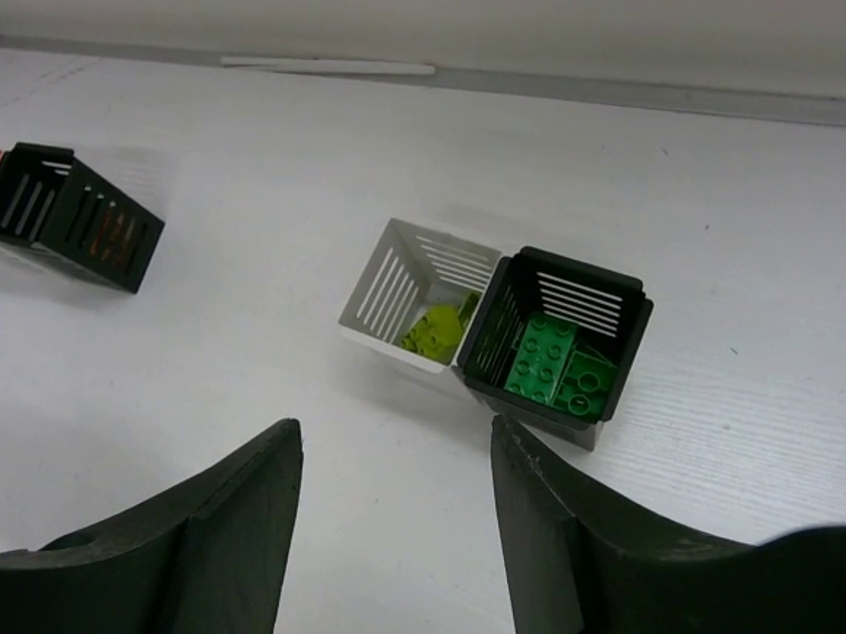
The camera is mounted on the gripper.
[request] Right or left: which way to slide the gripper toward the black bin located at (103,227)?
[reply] Left.
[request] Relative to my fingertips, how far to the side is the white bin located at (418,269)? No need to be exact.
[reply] Just about 8mm right.
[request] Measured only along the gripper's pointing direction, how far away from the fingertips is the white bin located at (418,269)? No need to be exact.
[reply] Approx. 231mm.
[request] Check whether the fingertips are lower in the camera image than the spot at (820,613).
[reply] No.
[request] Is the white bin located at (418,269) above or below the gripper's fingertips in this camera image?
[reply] The white bin located at (418,269) appears above the gripper's fingertips in the camera image.
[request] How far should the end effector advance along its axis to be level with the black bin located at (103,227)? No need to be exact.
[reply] 311mm forward.
